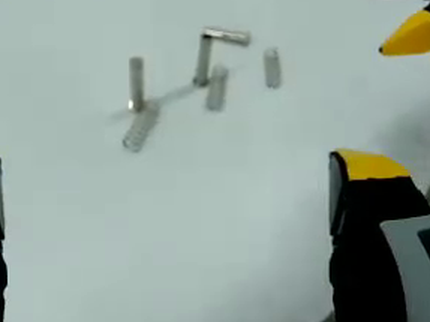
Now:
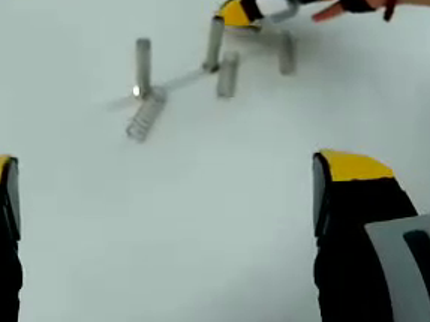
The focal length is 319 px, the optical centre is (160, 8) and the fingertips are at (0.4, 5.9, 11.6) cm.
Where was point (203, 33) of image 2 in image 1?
[192, 50]
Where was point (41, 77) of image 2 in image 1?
[40, 92]
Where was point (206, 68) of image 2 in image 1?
[196, 82]
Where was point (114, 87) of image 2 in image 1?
[110, 101]
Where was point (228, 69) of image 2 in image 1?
[217, 83]
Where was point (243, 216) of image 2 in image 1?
[234, 219]
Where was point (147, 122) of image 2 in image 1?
[142, 134]
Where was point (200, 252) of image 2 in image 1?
[193, 253]
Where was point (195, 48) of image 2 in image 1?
[186, 64]
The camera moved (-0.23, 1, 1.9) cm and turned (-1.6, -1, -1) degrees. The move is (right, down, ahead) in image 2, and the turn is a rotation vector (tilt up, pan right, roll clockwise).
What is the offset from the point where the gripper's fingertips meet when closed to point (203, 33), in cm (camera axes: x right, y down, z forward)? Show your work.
In image 1: (192, 50)
Lens distortion: small
With the camera's turn undone = (192, 50) rotated by (1.6, 1, 1) degrees = (197, 42)
Shift in y = 42 - 33 = 9 px, too small to triangulate
Estimated depth ~ 35.6 cm
Right of the camera = (x - centre x) * depth / focal length = (203 - 160) * 35.6 / 319 = 4.8 cm
Down from the camera = (y - centre y) * depth / focal length = (33 - 8) * 35.6 / 319 = 2.8 cm
From the fingertips = (right, down, depth) - fingertips = (4.8, 2.8, 35.6) - (0.4, 5.9, 11.6) = (4.4, -3.1, 24.0) cm
Would closing now pinch that exact spot? no
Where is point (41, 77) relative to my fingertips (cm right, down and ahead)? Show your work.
In image 1: (40, 92)
Lens distortion: too large to triangulate
Estimated depth ~ 28.5 cm
Right of the camera ~ -11.4 cm
Down from the camera ~ 6.5 cm
From the fingertips = (right, down, depth) - fingertips = (-11.4, 6.5, 28.5) - (0.4, 5.9, 11.6) = (-11.8, 0.6, 16.9) cm
Would closing now pinch that exact spot? no
